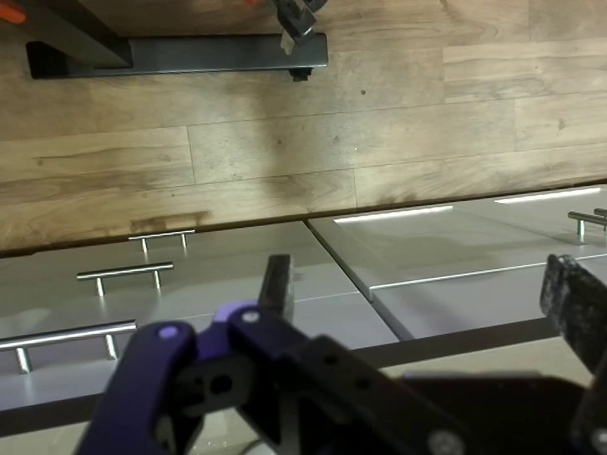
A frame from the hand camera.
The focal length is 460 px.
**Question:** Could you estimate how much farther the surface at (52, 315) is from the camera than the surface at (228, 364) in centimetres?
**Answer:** Around 48.6cm deeper.

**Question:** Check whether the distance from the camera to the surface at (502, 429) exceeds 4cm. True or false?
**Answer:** True.

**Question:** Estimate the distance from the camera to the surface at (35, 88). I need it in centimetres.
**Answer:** 116.6cm from the camera.

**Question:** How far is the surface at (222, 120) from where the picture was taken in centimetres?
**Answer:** Somewhere near 122.5cm.

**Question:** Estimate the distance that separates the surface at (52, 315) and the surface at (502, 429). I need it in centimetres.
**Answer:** About 62.9cm, straight-line.

